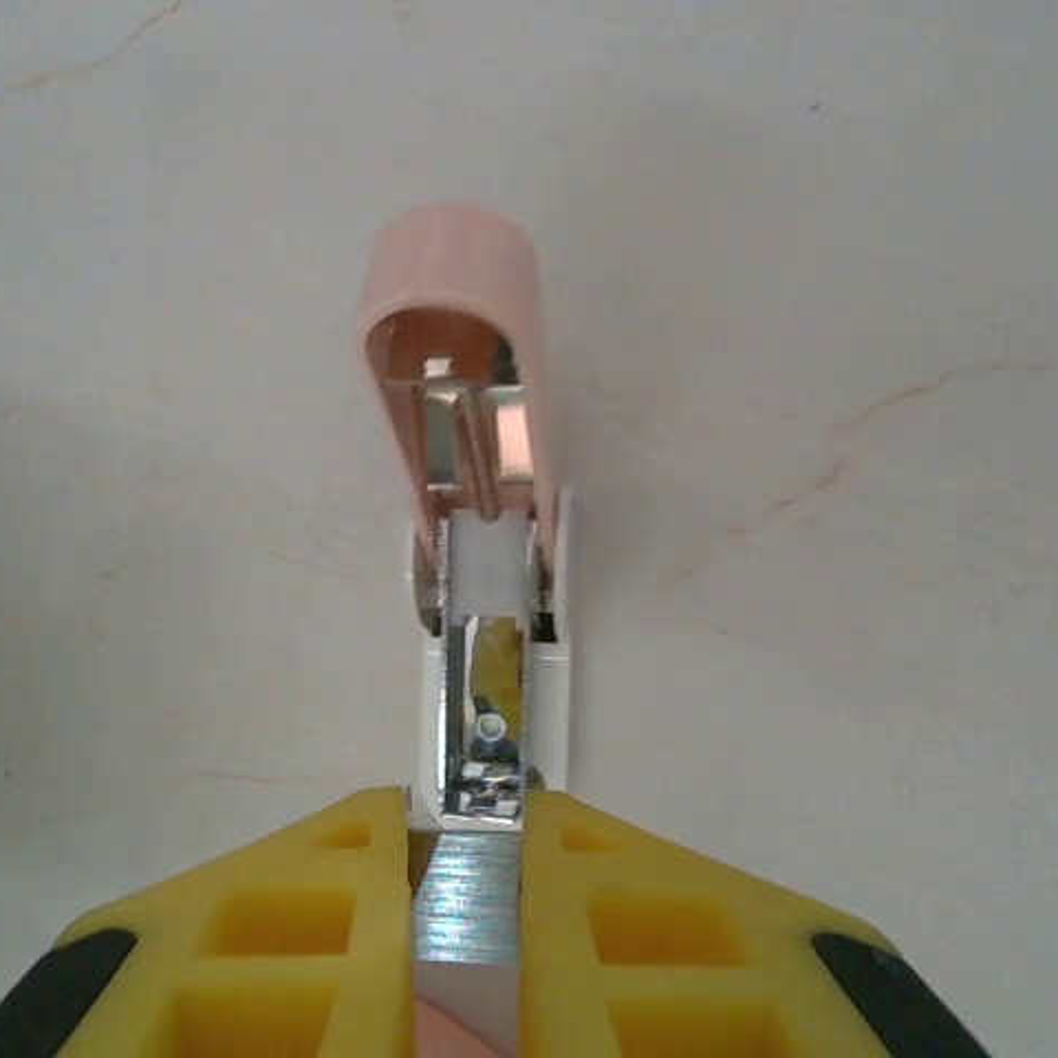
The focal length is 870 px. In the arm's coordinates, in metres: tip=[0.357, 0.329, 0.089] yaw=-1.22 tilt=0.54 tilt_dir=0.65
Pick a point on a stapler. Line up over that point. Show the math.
Stapler: at (488, 640)
Going straight down, the gripper lands at: (522, 742)
Offset right in the picture ~ -0.006 m
Offset up in the picture ~ 0.017 m
Picture right, in the arm's axes = (cos(yaw), sin(yaw)) = (cos(-1.22), sin(-1.22)) = (0.344, -0.939)
Picture up, in the arm's axes = (-sin(yaw), cos(yaw)) = (0.939, 0.344)
Move = offset right * picture right + offset up * picture up = -0.006 * (0.344, -0.939) + 0.017 * (0.939, 0.344) = (0.014, 0.011) m
New position = tip + move = (0.357, 0.329) + (0.014, 0.011) = (0.371, 0.340) m
Distance to move = sqrt(0.014**2 + 0.011**2) = 0.018 m
Lined up before the move (within 0.02 m)? 0.018 < 0.02, so yes
